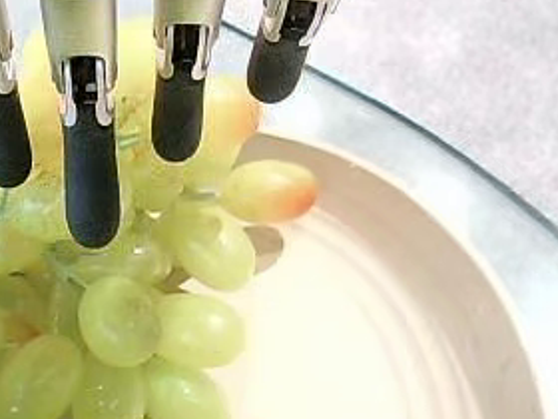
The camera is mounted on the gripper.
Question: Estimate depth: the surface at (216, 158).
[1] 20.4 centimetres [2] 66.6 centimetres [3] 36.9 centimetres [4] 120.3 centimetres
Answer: 1

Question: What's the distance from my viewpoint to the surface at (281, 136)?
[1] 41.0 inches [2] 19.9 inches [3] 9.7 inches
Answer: 3

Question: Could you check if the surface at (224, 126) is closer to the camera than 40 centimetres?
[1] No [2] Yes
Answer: 2

